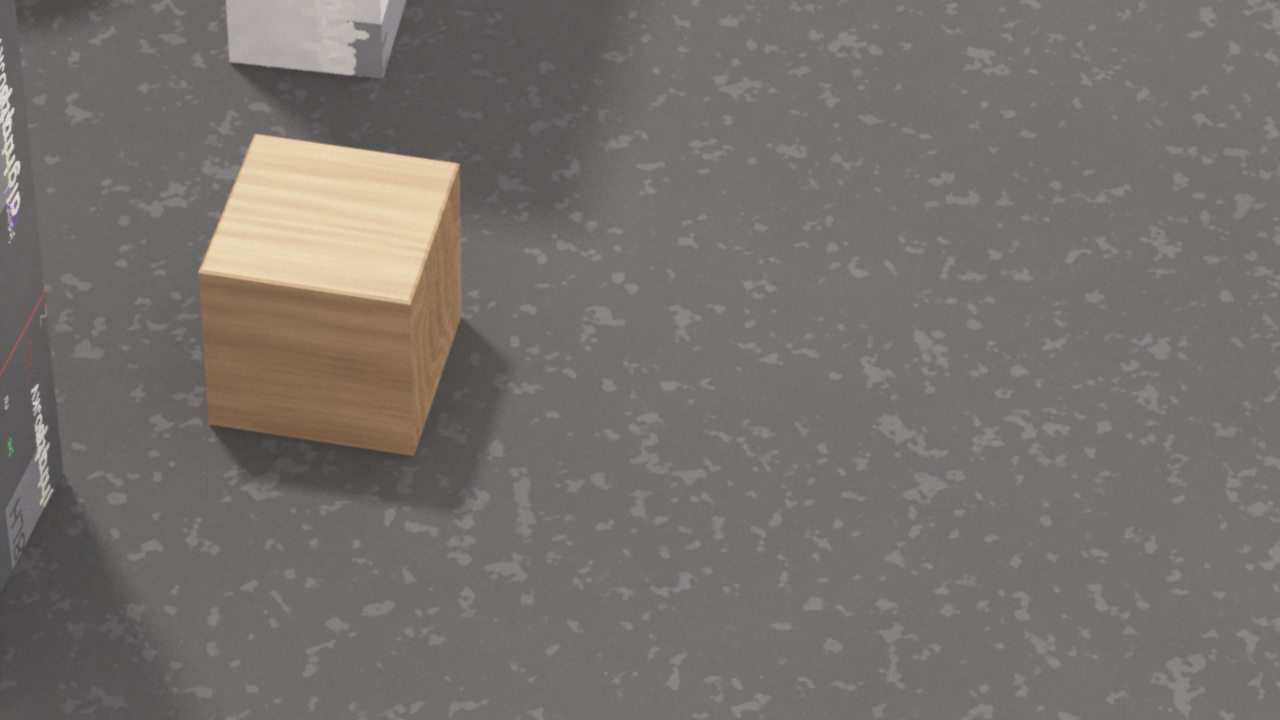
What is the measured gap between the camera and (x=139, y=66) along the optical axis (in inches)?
40.40

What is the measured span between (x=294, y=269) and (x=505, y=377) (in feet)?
0.212

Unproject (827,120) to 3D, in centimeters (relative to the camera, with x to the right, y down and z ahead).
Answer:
(4.4, -5.6, 101.7)

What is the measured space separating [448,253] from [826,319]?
89mm

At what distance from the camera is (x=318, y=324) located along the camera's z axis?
91.2 cm

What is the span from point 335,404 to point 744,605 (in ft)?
0.324

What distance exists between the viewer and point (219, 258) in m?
0.911

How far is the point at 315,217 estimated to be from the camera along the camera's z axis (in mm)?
921

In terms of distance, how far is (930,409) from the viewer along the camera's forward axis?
947 mm

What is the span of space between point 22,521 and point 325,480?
0.215 ft

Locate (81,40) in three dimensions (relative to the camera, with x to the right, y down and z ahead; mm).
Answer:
(-132, -76, 1033)

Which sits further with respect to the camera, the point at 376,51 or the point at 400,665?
the point at 376,51

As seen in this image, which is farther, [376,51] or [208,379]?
[376,51]

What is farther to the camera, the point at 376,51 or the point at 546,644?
the point at 376,51

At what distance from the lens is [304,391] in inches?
36.46

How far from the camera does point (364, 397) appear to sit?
924 millimetres

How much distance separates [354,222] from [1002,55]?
19.1 centimetres

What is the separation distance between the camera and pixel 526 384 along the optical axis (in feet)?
3.118

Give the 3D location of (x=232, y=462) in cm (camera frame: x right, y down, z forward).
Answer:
(-8.7, 2.2, 93.1)

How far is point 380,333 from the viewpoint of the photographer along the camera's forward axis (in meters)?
0.910
